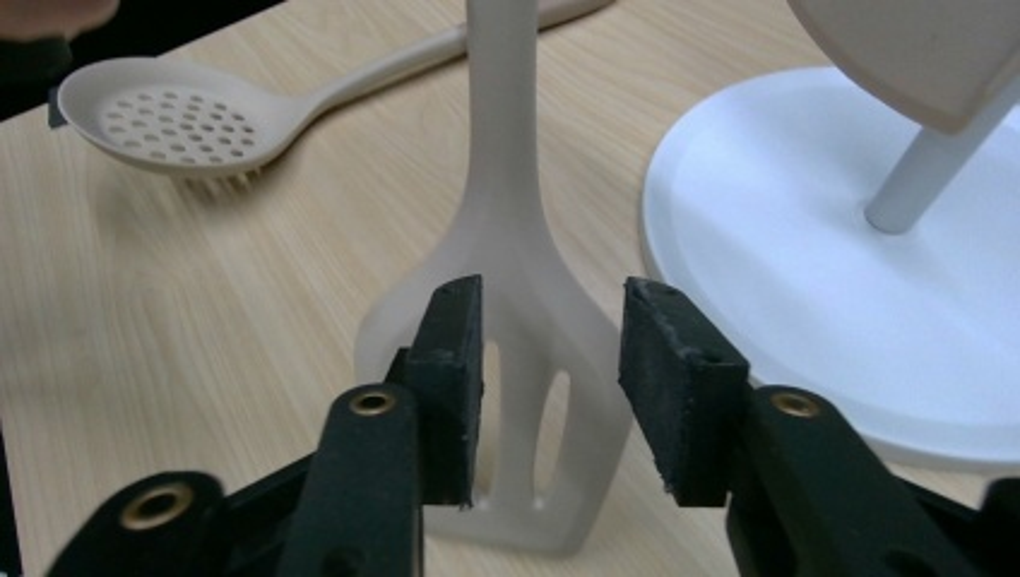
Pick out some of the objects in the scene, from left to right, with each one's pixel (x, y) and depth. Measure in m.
beige slotted spoon: [176, 119], 0.279 m
white round utensil stand: [756, 200], 0.239 m

